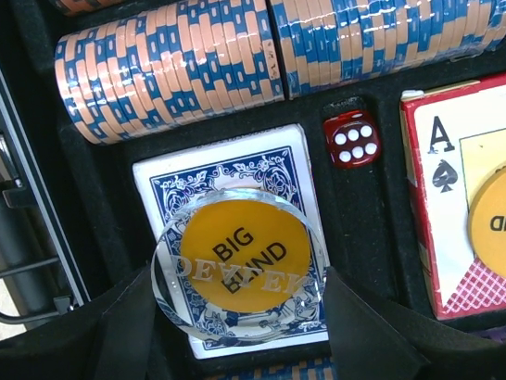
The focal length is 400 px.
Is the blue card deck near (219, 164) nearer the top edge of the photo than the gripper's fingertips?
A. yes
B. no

A

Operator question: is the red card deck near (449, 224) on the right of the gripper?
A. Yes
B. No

A

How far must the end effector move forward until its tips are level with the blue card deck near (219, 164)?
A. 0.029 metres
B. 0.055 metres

A

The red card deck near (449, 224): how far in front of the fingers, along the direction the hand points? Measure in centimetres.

1.2 centimetres

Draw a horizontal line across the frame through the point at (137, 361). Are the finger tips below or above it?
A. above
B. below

A

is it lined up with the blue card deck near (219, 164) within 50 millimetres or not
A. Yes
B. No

A

